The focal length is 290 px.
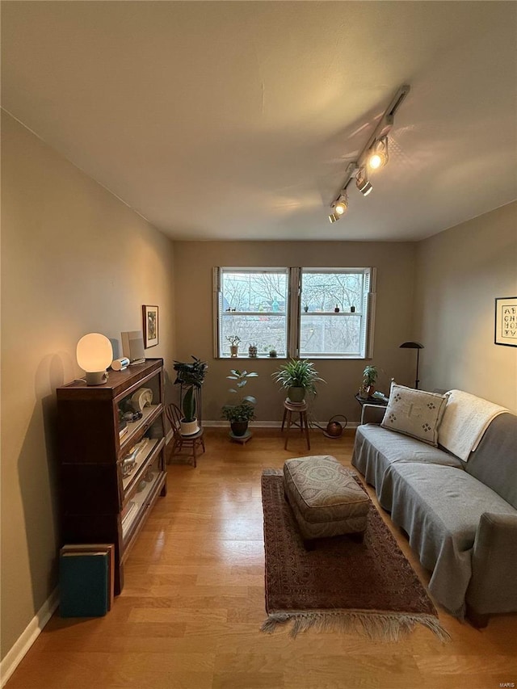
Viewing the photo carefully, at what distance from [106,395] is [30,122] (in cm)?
132

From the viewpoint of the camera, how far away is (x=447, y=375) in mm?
3092

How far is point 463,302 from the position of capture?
2850 millimetres

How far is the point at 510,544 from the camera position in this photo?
1406 mm

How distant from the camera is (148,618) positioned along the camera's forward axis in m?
1.54

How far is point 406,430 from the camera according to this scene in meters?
2.69

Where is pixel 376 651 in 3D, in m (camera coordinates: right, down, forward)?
(0.56, 1.47, 1.39)

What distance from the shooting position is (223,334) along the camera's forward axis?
13.2 ft

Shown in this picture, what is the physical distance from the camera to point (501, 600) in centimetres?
148

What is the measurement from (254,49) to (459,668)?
2.65m

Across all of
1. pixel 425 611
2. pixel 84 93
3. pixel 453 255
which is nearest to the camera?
pixel 84 93

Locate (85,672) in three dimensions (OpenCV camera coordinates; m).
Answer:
(-0.78, 1.48, 1.31)

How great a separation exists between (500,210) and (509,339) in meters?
1.07

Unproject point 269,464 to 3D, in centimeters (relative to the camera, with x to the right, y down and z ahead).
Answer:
(12, 127, 309)

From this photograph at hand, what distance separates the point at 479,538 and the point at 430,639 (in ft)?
1.83

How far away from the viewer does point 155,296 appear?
3109 millimetres

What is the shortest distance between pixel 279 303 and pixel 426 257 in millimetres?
1868

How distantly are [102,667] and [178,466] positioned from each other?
172 cm

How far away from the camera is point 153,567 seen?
1831mm

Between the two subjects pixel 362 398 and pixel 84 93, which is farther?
pixel 362 398

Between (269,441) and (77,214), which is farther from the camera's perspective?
(269,441)

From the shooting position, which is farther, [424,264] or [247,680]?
[424,264]

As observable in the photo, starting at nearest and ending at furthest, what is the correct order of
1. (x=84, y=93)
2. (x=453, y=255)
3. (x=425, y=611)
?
(x=84, y=93) < (x=425, y=611) < (x=453, y=255)
